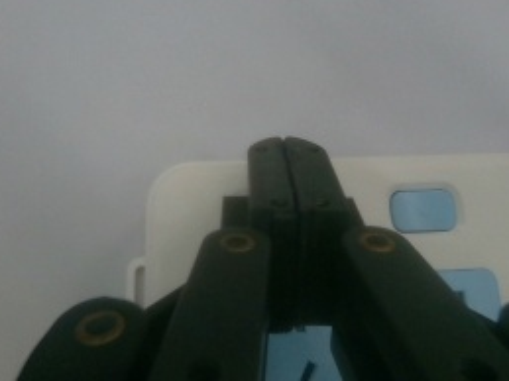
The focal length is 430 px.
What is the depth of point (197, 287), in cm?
6.1
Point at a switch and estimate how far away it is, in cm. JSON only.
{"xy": [423, 209], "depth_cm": 11.7}
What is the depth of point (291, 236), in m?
0.078
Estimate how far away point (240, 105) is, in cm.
15.3
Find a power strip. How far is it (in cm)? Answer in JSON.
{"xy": [460, 244], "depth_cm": 11.5}
